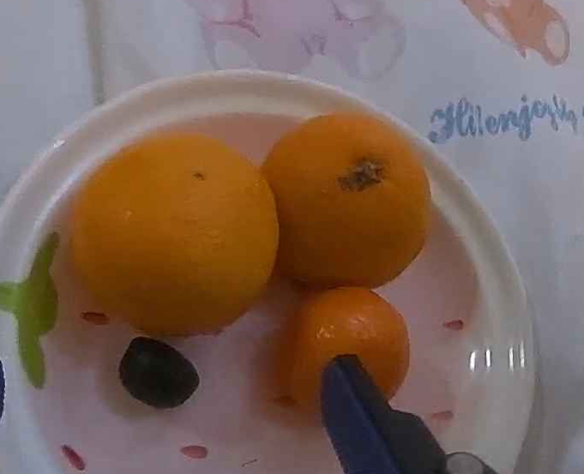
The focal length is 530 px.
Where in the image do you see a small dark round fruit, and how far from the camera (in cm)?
[158,374], 15.2 cm

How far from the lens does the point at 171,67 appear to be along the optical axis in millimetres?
205

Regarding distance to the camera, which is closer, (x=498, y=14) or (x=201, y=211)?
(x=201, y=211)

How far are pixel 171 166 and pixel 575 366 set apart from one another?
7.81 inches

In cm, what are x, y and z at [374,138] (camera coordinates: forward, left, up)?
(17.1, -2.8, 3.2)

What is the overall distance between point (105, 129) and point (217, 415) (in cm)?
10.6

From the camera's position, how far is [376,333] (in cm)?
16.1

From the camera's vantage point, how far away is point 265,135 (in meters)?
0.204

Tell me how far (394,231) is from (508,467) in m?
0.096

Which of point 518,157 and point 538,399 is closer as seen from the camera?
point 538,399

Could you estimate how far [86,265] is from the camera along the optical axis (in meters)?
0.144

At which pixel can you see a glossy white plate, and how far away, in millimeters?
(492,359), 193 millimeters

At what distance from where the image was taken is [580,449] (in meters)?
0.207

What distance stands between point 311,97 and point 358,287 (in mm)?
81

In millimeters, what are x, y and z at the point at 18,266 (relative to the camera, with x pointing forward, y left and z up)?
(147, 84, -10)

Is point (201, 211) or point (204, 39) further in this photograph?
point (204, 39)

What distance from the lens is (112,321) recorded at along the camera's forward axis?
0.168m

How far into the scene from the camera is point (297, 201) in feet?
0.547

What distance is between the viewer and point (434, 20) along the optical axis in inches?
10.51
